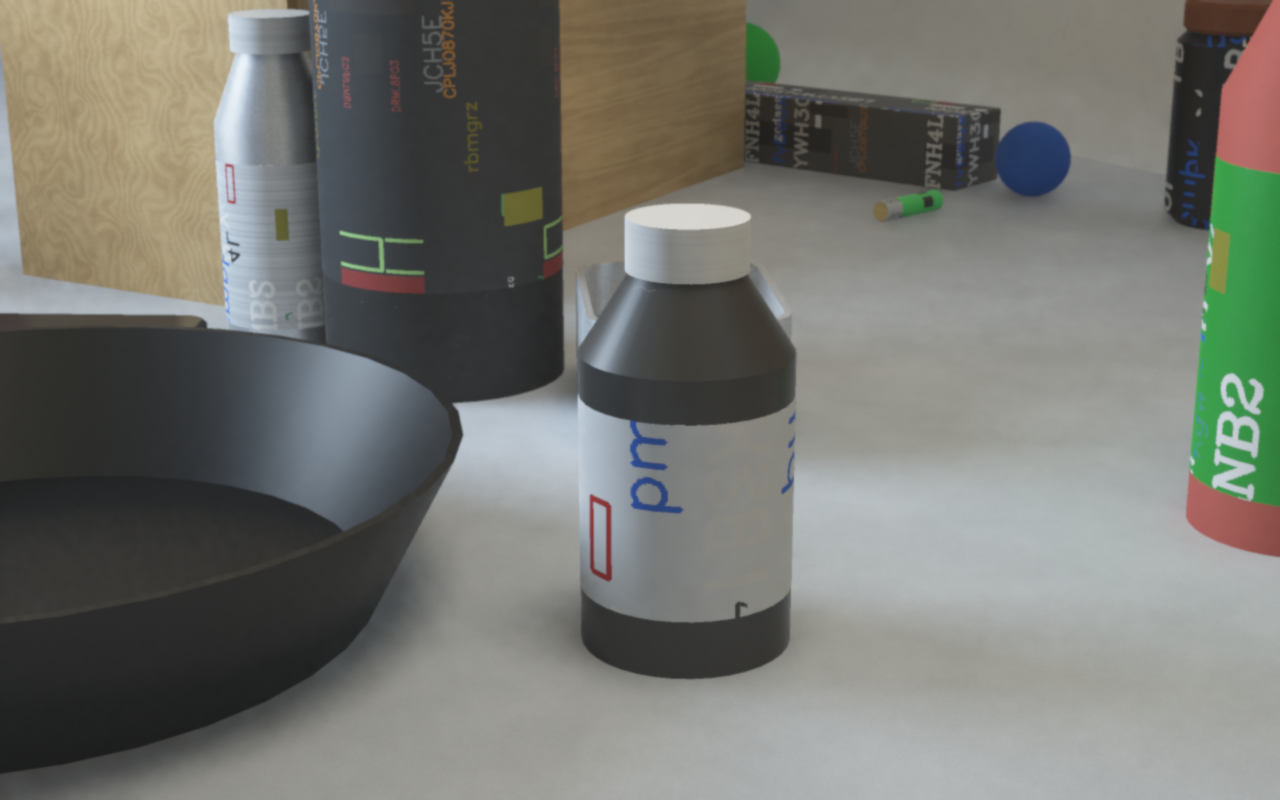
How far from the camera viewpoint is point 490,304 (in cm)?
67.9

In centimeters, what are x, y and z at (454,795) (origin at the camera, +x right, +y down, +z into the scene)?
(-4.0, 8.4, 41.5)

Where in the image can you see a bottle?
(686, 455)

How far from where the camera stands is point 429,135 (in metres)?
0.656

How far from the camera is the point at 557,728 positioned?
1.459 ft

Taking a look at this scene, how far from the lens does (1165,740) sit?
17.26 inches

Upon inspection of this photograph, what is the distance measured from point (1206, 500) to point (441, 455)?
8.72 inches

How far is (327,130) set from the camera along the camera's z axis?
675 mm

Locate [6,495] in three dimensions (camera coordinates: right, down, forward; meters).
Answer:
(-0.190, 0.029, 0.583)

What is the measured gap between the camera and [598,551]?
0.471 m

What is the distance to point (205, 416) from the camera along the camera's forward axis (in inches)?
23.61

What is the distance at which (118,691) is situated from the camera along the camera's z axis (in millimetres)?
419

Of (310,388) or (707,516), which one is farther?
(310,388)

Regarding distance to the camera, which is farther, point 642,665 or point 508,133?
point 508,133

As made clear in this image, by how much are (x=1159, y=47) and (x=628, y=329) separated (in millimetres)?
859

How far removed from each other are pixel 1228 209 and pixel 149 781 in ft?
1.054

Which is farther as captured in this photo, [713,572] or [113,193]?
[113,193]

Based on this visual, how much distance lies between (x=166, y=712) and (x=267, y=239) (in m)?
0.309
